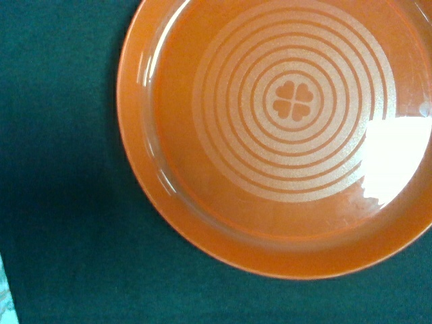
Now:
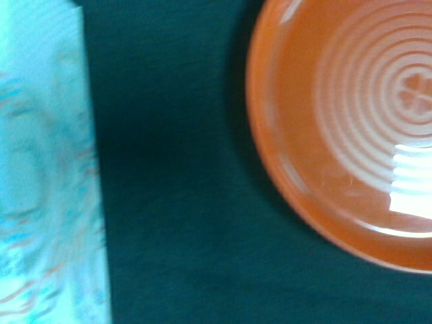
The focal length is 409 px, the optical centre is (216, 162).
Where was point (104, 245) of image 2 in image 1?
[12, 308]
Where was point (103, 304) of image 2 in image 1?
out of view
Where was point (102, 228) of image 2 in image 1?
[8, 289]
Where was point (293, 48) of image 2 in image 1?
[165, 79]
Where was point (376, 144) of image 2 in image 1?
[263, 157]
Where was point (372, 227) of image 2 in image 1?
[274, 239]
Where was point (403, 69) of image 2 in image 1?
[274, 80]
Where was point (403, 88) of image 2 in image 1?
[278, 98]
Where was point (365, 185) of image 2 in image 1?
[259, 198]
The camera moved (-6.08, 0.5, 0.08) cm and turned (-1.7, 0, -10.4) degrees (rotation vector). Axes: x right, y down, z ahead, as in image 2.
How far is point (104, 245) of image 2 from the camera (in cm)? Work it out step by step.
Match in image 1: (12, 308)
Lens distortion: small
Corrected for the turn = (12, 308) rotated by (1.7, 0, 10.4) degrees = (-8, 256)
Shift in x = -8 - 104 = -112 px
Pixels from centre = -8 - 216 = -224 px
Depth = (focal length * move right - pixels from centre * move ahead) / shift = (409 * (-6.08) - (-224) * 0.08) / (-112) = (-2486.72 - (-17.92)) / (-112) = -2468.8 / (-112) = 22.0 cm
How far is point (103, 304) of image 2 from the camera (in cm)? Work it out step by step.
Match in image 1: out of view, so can't triangulate
Depth: about 22.1 cm
